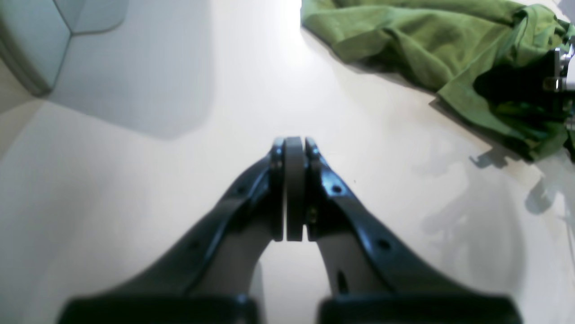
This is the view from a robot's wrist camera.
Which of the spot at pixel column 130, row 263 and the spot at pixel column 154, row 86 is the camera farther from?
the spot at pixel column 154, row 86
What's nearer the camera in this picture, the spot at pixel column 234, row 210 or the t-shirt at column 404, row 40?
the spot at pixel column 234, row 210
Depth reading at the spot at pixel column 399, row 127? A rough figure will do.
approx. 258 millimeters
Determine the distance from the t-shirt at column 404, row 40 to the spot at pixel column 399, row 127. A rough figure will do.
approx. 106 millimeters
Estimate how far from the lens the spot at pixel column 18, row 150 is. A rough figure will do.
approx. 236 millimeters
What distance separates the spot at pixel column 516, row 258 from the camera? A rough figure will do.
approx. 202 millimeters
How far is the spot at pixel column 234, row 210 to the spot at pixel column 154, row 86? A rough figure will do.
approx. 266 millimeters
